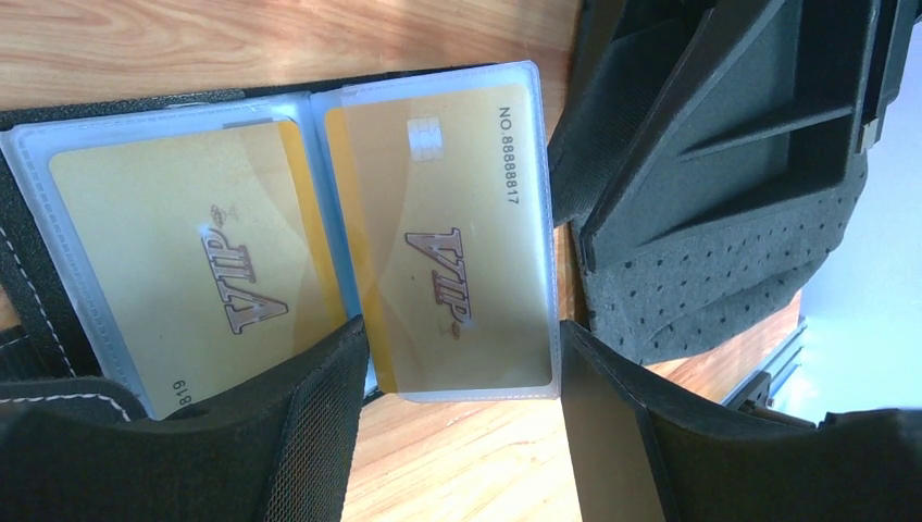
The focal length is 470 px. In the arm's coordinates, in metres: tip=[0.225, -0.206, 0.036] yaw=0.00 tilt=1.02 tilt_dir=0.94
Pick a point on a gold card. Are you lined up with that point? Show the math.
Gold card: pixel (194, 211)
Going straight down, the gripper lands at: (467, 324)
Gap right in the picture ≈ -0.071 m
Gap up in the picture ≈ 0.035 m
Picture right, in the arm's axes = (cos(yaw), sin(yaw)) = (cos(0.00), sin(0.00)) = (1.000, 0.000)
Picture up, in the arm's axes = (-sin(yaw), cos(yaw)) = (0.000, 1.000)
Move = gap right × picture right + gap up × picture up = -0.071 × (1.000, 0.000) + 0.035 × (0.000, 1.000) = (-0.071, 0.035) m
Goal = tip + move = (0.225, -0.206) + (-0.071, 0.035) = (0.154, -0.171) m
Length of the move = √((-0.071)² + 0.035²) = 0.079 m
Lined up (within 0.02 m)? 0.079 ≥ 0.02, so no
